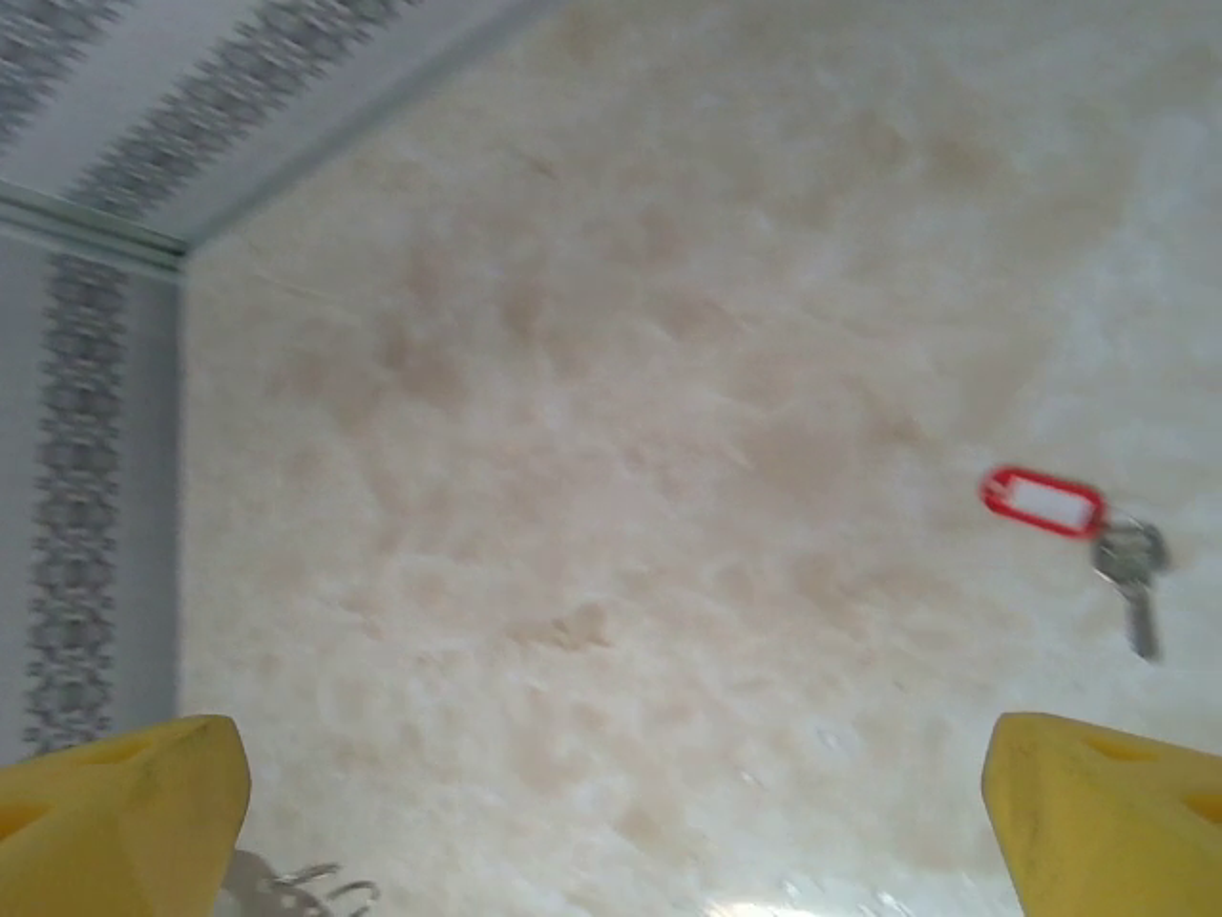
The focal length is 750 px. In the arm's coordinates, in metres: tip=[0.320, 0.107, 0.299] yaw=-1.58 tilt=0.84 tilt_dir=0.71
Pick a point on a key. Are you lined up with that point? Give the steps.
Key: at (1131, 549)
Spot straight below the gripper: (1004, 621)
Offset right in the image: about 0.049 m
Offset up in the image: about 0.030 m
Image right, in the arm's axes = (cos(yaw), sin(yaw)) = (cos(-1.58), sin(-1.58)) = (-0.009, -1.000)
Image up, in the arm's axes = (-sin(yaw), cos(yaw)) = (1.000, -0.009)
Move = offset right * image right + offset up * image up = 0.049 * (-0.009, -1.000) + 0.030 * (1.000, -0.009) = (0.030, -0.049) m
New position = tip + move = (0.320, 0.107) + (0.030, -0.049) = (0.350, 0.058) m
Length of the move = sqrt(0.030^2 + (-0.049)^2) = 0.057 m
Lined up (within 0.02 m)? 0.057 >= 0.02, so no
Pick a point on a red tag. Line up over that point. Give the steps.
Red tag: at (1054, 505)
Spot straight below the gripper: (1004, 621)
Offset right in the image: about 0.023 m
Offset up in the image: about 0.049 m
Image right, in the arm's axes = (cos(yaw), sin(yaw)) = (cos(-1.58), sin(-1.58)) = (-0.009, -1.000)
Image up, in the arm's axes = (-sin(yaw), cos(yaw)) = (1.000, -0.009)
Move = offset right * image right + offset up * image up = 0.023 * (-0.009, -1.000) + 0.049 * (1.000, -0.009) = (0.049, -0.023) m
New position = tip + move = (0.320, 0.107) + (0.049, -0.023) = (0.369, 0.084) m
Length of the move = sqrt(0.049^2 + (-0.023)^2) = 0.054 m
Lined up before the move (within 0.02 m)? 0.054 >= 0.02, so no
